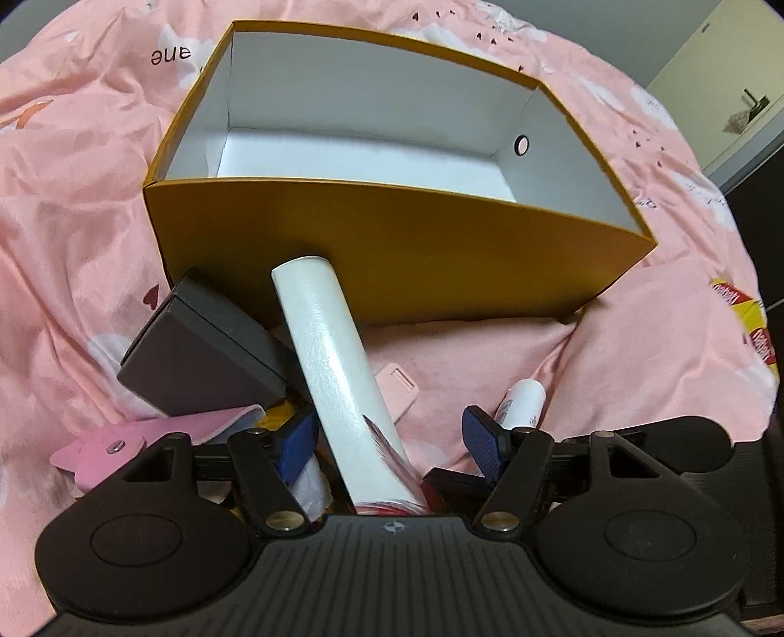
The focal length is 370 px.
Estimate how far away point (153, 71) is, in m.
0.243
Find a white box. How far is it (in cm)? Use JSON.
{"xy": [338, 373], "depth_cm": 13.9}
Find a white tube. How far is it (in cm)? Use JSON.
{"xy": [522, 402], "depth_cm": 22.5}
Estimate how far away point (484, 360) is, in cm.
23.6
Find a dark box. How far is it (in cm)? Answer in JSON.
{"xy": [206, 353], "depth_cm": 14.7}
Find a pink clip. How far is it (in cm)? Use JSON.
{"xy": [400, 387], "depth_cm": 22.4}
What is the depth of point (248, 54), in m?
0.224
